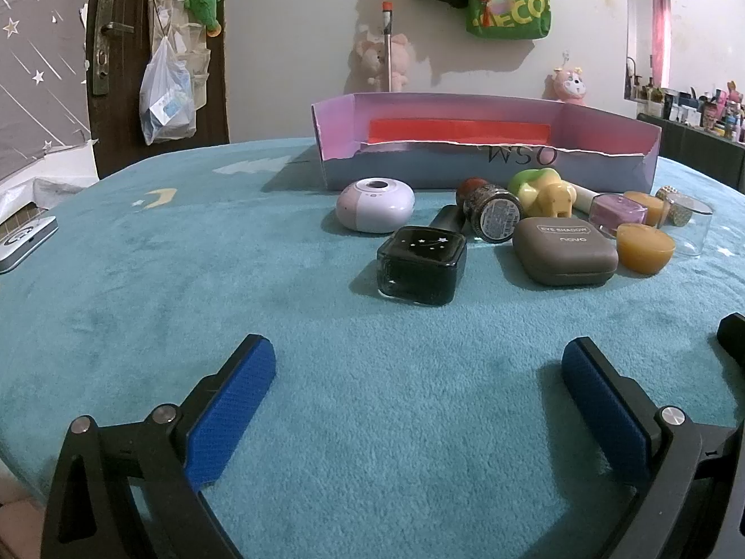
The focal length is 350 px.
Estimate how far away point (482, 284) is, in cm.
15.7
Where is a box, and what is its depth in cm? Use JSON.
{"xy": [624, 156], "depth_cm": 26.2}
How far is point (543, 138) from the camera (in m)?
0.47
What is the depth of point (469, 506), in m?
0.07
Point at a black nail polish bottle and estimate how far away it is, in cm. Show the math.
Pixel: (421, 261)
Endpoints: (377, 255), (465, 255)
Size in the image = 465 - 377 = 88 px
Real size ~ 3.7 cm
Depth = focal length * real size / size in the image = 350 * 3.7 / 88 = 14.7 cm
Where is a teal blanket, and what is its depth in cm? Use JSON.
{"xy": [418, 460], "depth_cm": 7.9}
